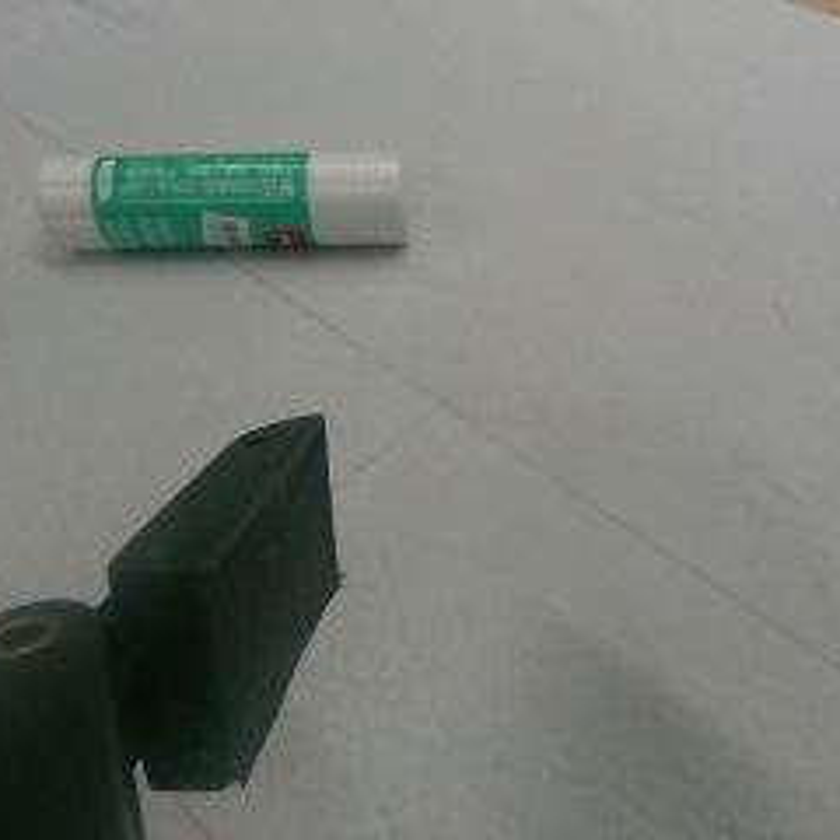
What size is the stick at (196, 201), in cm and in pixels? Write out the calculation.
Actual size ≈ 9.6 cm
Endpoints: (36, 204), (404, 198)
Size in pixels = sqrt((404 - 36)^2 + (204 - 198)^2) = 368 px
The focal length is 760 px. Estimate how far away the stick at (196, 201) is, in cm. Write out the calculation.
Distance = focal length * actual size / size in pixels = 760 * 9.6 / 368 = 19.8 cm
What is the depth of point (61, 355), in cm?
18.9
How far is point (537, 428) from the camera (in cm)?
18.0
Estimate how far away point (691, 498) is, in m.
0.169
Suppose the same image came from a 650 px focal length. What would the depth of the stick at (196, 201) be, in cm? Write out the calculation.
Distance = focal length * actual size / size in pixels = 650 * 9.6 / 368 = 17.0 cm
